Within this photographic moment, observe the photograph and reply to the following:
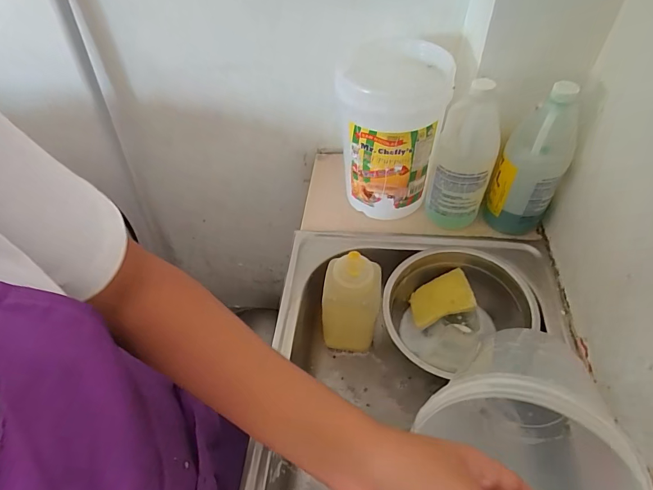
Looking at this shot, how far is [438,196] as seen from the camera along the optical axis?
0.598 meters

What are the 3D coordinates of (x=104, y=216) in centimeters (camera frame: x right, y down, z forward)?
(-16.8, -2.0, 29.9)

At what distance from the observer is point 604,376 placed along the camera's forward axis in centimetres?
42.5

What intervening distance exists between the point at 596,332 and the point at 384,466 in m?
0.378

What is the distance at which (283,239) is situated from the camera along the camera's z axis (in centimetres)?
101.6

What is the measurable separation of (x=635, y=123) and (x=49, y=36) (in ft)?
3.006

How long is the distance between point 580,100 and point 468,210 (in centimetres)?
19.2

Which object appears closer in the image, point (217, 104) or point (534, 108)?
point (534, 108)

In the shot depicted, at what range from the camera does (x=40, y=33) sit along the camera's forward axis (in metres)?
0.723

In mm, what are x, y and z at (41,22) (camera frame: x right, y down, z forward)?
(-492, -381, 709)

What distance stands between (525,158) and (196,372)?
0.498 m

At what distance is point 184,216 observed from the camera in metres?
0.984

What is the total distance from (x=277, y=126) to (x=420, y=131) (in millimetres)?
337

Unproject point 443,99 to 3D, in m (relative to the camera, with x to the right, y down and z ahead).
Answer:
(0.145, -0.178, 0.495)

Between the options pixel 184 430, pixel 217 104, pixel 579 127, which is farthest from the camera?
pixel 217 104

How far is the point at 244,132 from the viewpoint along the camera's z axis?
801 mm

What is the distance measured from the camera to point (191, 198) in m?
0.941

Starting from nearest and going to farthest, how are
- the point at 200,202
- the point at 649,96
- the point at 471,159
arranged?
the point at 649,96 < the point at 471,159 < the point at 200,202

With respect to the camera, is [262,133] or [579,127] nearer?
[579,127]

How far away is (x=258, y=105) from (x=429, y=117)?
0.367m

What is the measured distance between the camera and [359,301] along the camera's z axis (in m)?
0.505

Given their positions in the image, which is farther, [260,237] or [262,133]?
[260,237]

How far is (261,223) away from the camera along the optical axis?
979 millimetres
